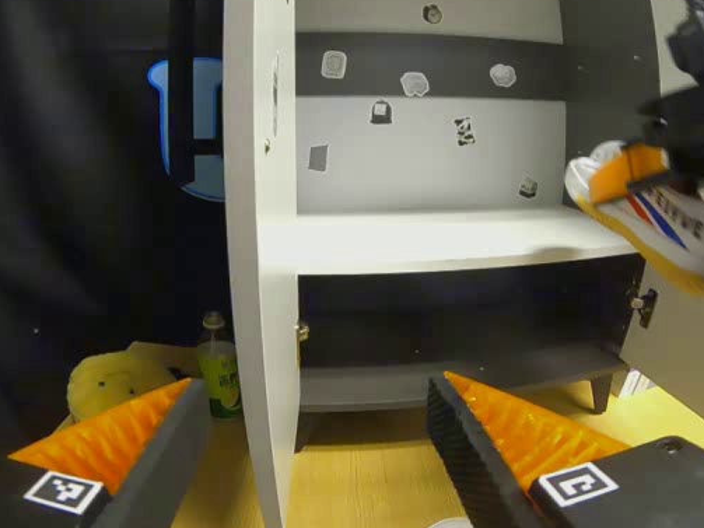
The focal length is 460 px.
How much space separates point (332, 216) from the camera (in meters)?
0.693

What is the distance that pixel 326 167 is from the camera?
702mm

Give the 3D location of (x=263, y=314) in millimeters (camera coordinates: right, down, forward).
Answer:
(-45, 31, 228)

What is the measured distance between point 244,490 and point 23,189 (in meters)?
0.758

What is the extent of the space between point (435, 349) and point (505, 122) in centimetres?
43.3

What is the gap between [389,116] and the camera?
680 mm

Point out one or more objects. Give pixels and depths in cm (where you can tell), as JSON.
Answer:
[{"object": "black handle", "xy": [182, 72]}, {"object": "green bottle", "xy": [217, 371], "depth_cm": 64.7}, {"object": "white shoe", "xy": [672, 226]}]

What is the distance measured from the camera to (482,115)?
27.11 inches

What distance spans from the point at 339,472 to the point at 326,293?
1.108 ft

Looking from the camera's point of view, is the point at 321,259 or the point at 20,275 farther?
the point at 20,275

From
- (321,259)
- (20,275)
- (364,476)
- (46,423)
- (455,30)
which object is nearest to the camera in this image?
(321,259)

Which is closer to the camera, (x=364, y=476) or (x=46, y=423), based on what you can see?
(x=364, y=476)

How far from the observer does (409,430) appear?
63.9 centimetres

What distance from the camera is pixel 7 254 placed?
0.751 m

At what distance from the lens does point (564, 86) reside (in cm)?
67.1

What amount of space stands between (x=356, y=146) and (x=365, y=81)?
0.120 metres

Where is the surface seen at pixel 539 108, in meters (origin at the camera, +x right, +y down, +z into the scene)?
(0.335, -0.288, 0.688)

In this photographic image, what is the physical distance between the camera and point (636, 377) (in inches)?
24.45
